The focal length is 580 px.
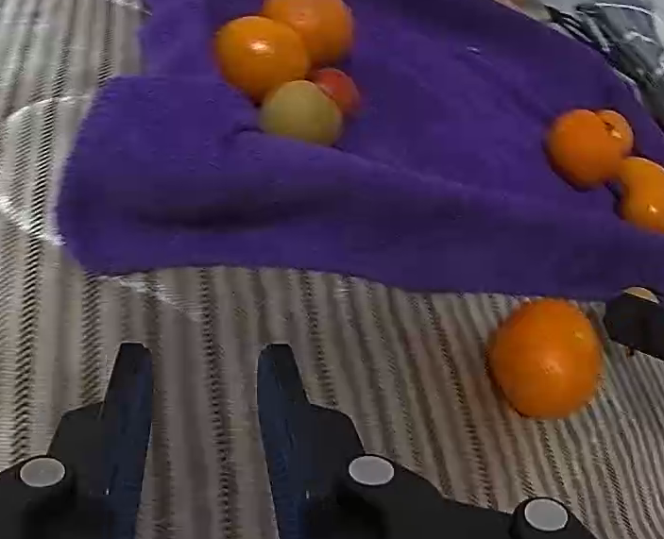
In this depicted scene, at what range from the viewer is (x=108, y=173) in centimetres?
13.0

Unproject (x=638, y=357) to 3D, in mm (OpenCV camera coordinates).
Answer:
(144, 42, 240)

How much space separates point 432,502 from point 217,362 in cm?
8.3

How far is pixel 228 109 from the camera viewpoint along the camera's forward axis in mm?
142

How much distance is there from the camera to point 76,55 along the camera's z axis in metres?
0.194

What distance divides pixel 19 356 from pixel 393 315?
4.40 inches

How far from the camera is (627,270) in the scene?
0.238 metres

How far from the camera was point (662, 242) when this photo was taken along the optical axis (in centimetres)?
23.6

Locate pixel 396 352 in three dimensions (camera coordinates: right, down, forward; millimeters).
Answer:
(20, 25, 176)

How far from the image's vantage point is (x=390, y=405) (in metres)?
0.163

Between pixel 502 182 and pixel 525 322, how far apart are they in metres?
0.100

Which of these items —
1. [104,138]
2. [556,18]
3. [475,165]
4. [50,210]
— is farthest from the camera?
[556,18]

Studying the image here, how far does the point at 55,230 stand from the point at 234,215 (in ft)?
0.164

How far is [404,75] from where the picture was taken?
0.285 meters

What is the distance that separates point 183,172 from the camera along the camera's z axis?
0.439 feet

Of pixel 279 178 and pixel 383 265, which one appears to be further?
pixel 383 265

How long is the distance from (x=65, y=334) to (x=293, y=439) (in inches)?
2.82

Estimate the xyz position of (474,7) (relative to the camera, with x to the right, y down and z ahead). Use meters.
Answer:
(0.101, -0.167, 0.348)

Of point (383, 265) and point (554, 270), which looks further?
point (554, 270)

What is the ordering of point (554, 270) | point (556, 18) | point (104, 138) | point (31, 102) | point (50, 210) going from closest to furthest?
point (104, 138), point (50, 210), point (31, 102), point (554, 270), point (556, 18)

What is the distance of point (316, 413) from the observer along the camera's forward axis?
0.097 m

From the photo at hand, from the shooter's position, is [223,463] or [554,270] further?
[554,270]

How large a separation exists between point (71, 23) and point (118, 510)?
0.669ft
